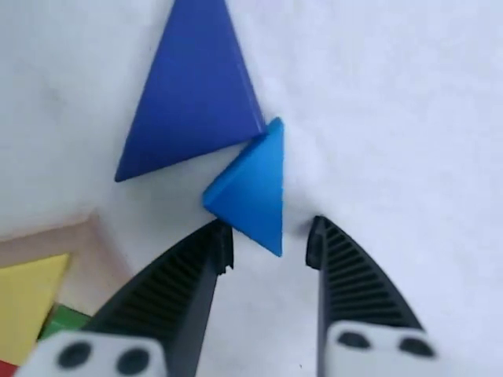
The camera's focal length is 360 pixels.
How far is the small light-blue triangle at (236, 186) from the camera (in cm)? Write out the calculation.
Real size ≈ 2.5 cm
Opposite edges: (208, 186), (283, 187)
Size in the image = √((283 − 208)² + (187 − 186)²) = 75 px
Depth = focal length × real size / size in the image = 360 × 2.5 / 75 = 12.0 cm
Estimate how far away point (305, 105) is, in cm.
10.5
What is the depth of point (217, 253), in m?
0.116
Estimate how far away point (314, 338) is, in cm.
15.0
